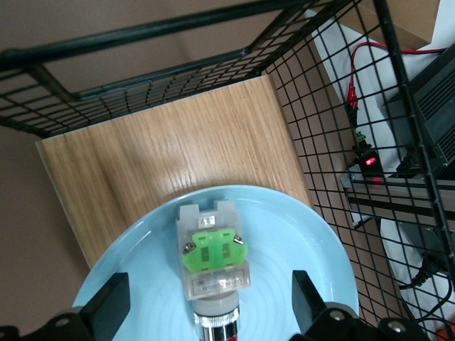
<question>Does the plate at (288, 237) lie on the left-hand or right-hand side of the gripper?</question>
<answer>Right.</answer>
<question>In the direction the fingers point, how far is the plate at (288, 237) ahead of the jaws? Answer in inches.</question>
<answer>Around 1.1 inches.</answer>
